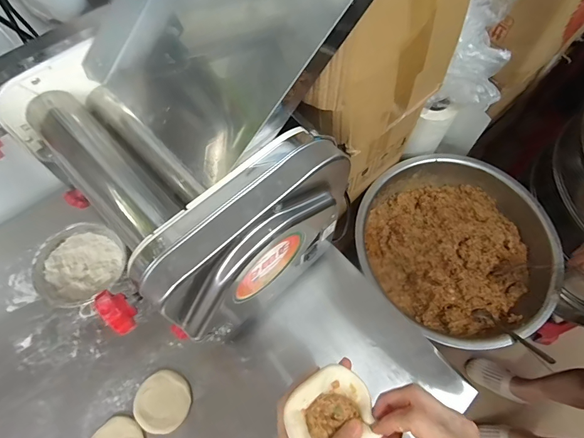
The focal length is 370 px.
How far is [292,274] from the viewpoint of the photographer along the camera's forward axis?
2.260 feet

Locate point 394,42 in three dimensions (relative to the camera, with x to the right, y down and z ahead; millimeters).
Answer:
(126, -215, 450)

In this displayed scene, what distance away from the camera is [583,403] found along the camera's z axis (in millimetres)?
1003

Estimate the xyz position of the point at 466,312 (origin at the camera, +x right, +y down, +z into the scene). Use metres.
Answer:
(0.367, 0.196, 0.765)

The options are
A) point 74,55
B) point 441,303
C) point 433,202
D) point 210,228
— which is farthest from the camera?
point 433,202

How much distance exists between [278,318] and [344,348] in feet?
0.41

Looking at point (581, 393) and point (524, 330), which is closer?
point (524, 330)

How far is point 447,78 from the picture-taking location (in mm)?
695

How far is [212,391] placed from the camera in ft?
2.04

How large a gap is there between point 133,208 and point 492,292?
724 mm

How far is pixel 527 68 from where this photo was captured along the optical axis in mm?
728

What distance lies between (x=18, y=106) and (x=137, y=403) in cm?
44.9

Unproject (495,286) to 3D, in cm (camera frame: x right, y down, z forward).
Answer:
(44.1, 14.6, 78.3)

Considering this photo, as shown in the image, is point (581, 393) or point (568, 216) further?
point (581, 393)

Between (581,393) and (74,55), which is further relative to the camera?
(581,393)

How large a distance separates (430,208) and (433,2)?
0.51m

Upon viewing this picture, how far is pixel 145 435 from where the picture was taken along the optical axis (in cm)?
58.6

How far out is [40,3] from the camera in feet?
1.67

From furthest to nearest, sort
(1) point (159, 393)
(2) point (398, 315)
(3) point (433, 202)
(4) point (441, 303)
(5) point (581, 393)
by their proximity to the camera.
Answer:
1. (5) point (581, 393)
2. (3) point (433, 202)
3. (4) point (441, 303)
4. (2) point (398, 315)
5. (1) point (159, 393)

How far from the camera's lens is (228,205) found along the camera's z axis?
0.35 metres

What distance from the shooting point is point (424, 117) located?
786 mm

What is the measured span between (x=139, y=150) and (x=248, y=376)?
0.40m

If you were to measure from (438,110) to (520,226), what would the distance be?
347 millimetres
